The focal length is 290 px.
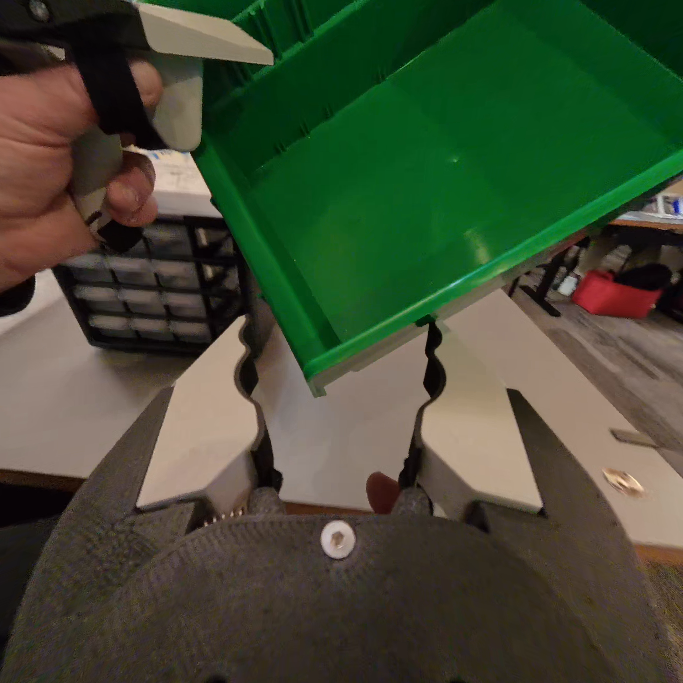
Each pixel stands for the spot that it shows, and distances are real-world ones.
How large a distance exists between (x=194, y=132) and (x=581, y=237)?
0.217 meters

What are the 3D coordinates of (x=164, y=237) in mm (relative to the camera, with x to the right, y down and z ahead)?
(-215, -126, 347)

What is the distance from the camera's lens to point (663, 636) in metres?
0.706

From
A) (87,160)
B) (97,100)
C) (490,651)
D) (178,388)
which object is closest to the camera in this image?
(490,651)

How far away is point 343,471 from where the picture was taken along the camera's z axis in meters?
0.309

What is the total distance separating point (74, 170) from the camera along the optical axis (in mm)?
168

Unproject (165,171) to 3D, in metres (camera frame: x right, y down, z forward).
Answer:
(-0.371, -0.357, 0.604)

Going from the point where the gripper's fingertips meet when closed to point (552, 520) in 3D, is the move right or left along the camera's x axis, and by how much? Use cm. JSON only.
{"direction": "right", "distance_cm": 4.1}

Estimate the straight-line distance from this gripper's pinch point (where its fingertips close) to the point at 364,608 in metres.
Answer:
0.123

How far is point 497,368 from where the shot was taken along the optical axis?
479 millimetres

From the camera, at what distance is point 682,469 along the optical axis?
1121mm

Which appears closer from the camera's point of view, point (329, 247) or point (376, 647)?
point (376, 647)

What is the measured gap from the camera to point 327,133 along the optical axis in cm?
22.0

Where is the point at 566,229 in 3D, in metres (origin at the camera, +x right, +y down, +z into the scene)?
(0.077, -0.039, 0.098)

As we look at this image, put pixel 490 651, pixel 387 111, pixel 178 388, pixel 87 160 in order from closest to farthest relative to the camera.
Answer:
pixel 490 651 < pixel 178 388 < pixel 87 160 < pixel 387 111

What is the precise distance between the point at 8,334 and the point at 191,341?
312 mm

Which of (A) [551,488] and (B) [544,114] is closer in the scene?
(A) [551,488]

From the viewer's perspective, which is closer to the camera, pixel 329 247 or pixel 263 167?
pixel 329 247

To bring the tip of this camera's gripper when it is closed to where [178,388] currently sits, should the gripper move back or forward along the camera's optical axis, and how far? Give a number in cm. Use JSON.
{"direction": "back", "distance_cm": 6.6}

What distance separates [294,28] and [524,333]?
599 millimetres

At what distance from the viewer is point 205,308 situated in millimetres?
410

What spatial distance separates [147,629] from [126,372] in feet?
1.546

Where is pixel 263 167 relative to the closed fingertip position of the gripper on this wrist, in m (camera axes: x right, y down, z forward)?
(-0.062, -0.123, 0.073)

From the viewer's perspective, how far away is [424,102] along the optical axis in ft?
0.682

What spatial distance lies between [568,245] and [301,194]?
6.84 inches

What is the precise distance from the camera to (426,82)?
210 mm

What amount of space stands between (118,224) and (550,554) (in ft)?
0.867
